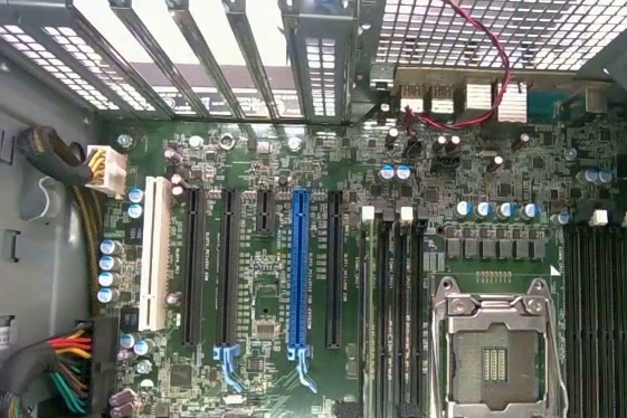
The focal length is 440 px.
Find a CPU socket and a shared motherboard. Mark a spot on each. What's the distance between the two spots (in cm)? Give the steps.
CPU socket: pixel (497, 387), depth: about 25.9 cm
Shared motherboard: pixel (298, 271), depth: about 25.7 cm
Gap across the image: about 13.6 cm
Depth gap = 25.9 - 25.7 = 0.2 cm
Straight-line distance = sqrt(gap across the image^2 + depth gap^2) = sqrt(13.6^2 + 0.2^2) = 13.6 cm
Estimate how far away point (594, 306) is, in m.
0.265
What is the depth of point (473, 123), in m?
0.263
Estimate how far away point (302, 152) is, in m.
0.267
